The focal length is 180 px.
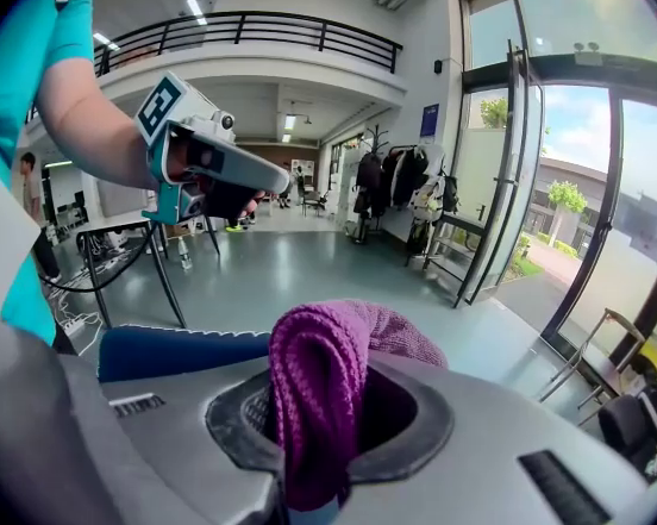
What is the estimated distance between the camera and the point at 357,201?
8.059 feet

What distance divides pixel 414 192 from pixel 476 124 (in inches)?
48.31

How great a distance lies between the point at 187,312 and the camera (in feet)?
3.744

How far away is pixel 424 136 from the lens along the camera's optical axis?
6.338ft

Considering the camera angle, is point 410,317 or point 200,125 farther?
point 410,317

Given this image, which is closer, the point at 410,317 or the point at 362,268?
the point at 410,317

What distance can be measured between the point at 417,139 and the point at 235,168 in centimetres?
285.3

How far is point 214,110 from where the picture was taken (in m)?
0.155

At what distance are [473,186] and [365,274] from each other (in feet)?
5.422

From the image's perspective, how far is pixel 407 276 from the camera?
192.3cm

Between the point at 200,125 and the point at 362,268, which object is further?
the point at 362,268

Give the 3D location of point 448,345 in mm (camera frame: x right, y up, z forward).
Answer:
(838, -591, 1051)

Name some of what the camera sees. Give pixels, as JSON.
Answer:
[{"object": "bunched purple cloth", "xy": [320, 398]}]

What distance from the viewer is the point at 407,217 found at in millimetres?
2422

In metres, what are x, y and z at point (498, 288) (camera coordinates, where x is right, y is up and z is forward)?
(1.916, -0.304, 1.551)

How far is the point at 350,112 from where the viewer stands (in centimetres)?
336.8

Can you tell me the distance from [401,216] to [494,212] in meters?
1.524

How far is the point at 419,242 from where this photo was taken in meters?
2.065
